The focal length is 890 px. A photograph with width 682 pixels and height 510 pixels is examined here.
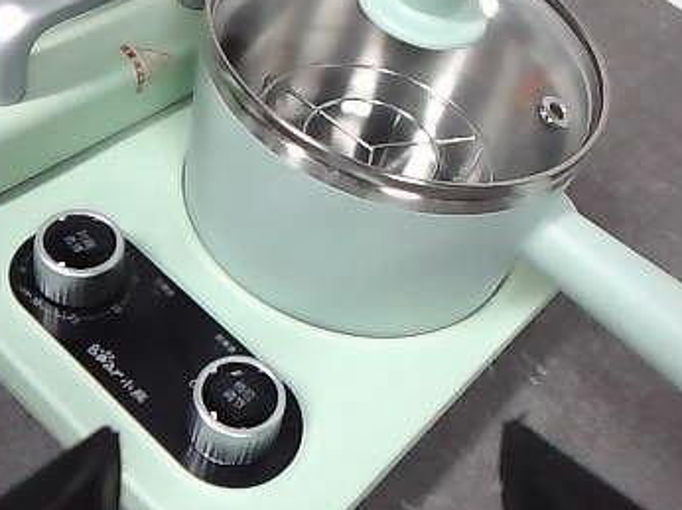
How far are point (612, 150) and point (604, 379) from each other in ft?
0.58

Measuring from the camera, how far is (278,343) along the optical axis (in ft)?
1.14

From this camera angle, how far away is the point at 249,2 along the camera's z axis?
35.2 cm

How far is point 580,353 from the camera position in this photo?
1.482 ft

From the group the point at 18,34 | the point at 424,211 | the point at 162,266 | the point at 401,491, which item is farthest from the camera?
the point at 401,491

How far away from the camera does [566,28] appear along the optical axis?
35.3cm

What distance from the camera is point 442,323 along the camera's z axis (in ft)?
1.20

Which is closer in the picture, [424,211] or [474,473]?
[424,211]

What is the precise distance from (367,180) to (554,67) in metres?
0.11

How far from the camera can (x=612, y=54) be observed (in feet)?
2.06

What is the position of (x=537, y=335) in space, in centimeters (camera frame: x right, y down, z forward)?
(9.8, 4.1, 45.1)

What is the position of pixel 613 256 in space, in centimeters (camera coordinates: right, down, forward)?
(10.0, 0.1, 33.0)

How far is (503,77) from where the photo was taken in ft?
1.19

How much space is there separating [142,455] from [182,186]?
0.13m

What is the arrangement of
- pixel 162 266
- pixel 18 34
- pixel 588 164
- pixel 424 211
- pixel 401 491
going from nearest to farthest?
1. pixel 424 211
2. pixel 18 34
3. pixel 162 266
4. pixel 401 491
5. pixel 588 164

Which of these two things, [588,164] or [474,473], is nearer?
[474,473]

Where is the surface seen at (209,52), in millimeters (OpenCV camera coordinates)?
(-47, -73, 315)

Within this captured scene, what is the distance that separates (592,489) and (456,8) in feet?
0.79

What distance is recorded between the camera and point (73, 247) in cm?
32.6

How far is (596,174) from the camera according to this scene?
54.3cm

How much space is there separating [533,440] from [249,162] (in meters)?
0.21

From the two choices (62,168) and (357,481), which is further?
(62,168)

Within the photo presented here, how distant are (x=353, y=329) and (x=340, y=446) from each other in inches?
1.93
